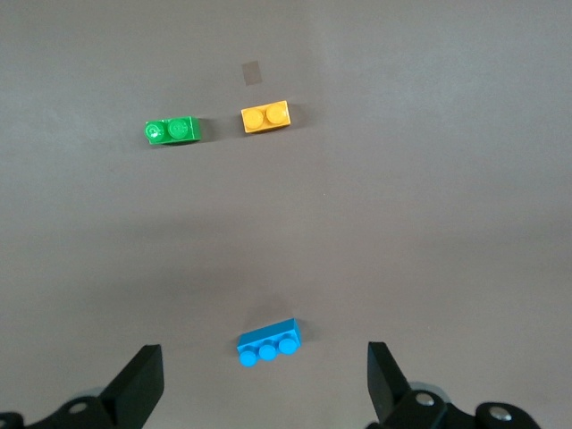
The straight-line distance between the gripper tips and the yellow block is 14 in.
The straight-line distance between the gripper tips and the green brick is 15 in.
